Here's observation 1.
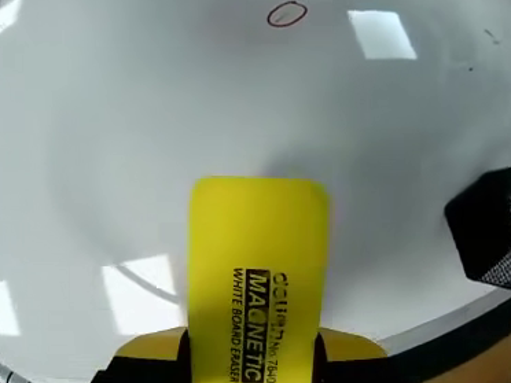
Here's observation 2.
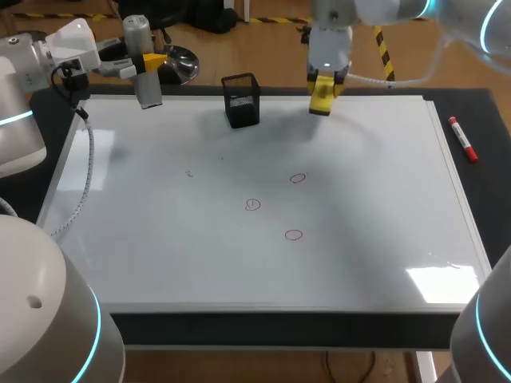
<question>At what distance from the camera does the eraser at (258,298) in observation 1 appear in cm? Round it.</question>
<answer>It's 9 cm away.</answer>
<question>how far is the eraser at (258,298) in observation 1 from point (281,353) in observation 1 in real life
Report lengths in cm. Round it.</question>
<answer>That's roughly 2 cm.</answer>
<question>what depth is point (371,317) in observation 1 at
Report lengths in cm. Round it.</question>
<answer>18 cm from the camera.</answer>
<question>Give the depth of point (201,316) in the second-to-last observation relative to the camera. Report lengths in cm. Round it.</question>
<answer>The depth is 9 cm.</answer>
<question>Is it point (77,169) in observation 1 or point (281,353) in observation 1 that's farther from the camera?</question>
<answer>Farther: point (77,169) in observation 1</answer>
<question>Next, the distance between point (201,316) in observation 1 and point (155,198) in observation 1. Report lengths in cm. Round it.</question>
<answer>Roughly 11 cm in a straight line.</answer>
